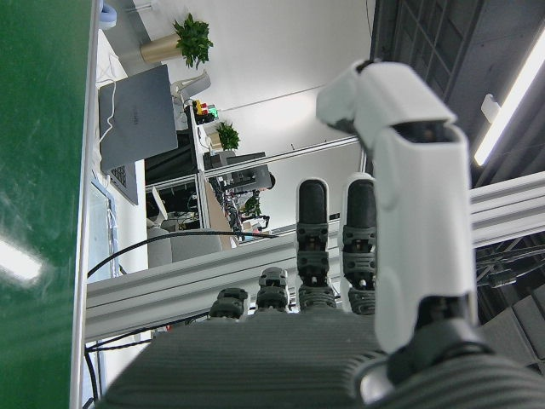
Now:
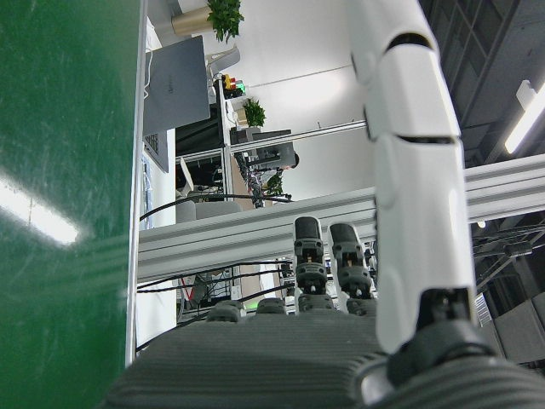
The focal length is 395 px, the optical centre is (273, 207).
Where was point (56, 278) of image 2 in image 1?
out of view
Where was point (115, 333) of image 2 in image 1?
out of view
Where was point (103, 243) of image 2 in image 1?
[35, 317]
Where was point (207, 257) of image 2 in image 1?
[171, 309]
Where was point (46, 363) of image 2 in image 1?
out of view
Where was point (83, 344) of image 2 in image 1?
out of view
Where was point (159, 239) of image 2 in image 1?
[117, 291]
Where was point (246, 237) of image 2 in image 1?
[213, 283]
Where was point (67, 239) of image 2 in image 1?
out of view
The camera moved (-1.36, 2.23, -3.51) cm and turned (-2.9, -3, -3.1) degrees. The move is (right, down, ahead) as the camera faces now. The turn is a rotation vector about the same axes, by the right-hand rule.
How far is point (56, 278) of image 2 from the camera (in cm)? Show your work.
Match in image 1: out of view, so can't triangulate
Depth ≈ 23.3 cm
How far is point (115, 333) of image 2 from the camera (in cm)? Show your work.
Match in image 1: out of view, so can't triangulate
Depth ≈ 28.9 cm
